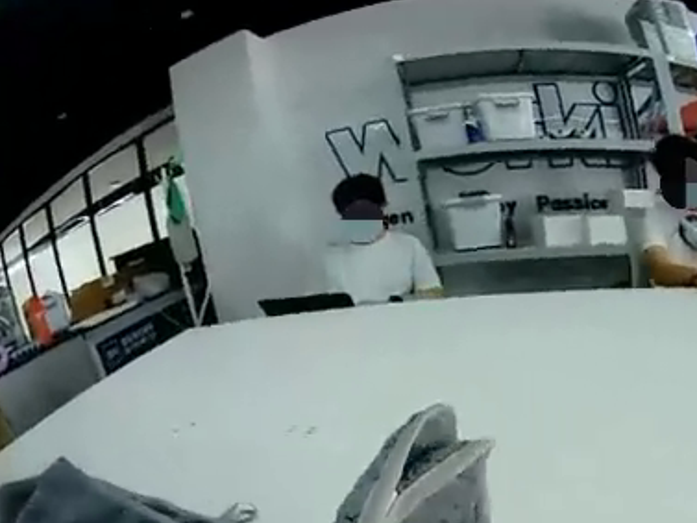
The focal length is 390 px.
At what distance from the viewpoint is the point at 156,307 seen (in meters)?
2.402

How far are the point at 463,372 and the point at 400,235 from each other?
116.9cm

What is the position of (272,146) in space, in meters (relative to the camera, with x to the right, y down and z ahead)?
(-0.512, -0.806, 2.574)

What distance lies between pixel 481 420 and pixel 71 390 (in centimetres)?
219.5

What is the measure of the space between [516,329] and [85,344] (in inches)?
87.32

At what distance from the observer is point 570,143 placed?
5.339 ft

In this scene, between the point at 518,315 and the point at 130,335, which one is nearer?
the point at 518,315

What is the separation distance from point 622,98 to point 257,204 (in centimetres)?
254.6

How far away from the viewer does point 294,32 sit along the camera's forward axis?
8.249 ft

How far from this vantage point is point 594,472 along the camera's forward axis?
25.4 centimetres

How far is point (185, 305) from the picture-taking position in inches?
103.91

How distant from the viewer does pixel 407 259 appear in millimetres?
1589

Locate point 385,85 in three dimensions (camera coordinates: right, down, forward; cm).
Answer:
(23.0, -120.3, 243.3)

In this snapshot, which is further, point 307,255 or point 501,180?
point 307,255

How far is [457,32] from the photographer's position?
226.7cm

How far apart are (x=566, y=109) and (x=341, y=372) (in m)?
2.299

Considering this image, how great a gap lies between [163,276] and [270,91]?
1.520 meters

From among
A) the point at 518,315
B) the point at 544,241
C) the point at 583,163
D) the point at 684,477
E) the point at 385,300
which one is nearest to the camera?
the point at 684,477

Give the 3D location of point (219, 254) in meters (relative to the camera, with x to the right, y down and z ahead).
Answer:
(-0.943, -0.083, 2.761)

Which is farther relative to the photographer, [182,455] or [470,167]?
[470,167]

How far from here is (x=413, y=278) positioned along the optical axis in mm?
1568

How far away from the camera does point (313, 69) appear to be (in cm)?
252.0

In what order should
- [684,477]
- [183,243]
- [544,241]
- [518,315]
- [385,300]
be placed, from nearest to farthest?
[684,477], [518,315], [385,300], [544,241], [183,243]
